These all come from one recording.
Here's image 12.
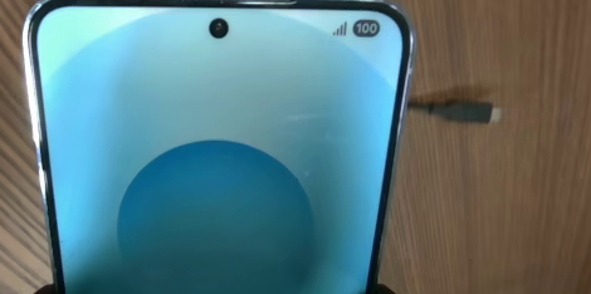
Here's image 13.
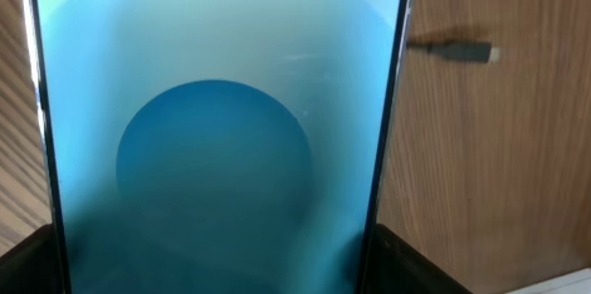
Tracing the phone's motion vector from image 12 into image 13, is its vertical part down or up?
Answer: up
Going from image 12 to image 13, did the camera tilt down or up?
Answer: down
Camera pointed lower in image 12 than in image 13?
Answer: no
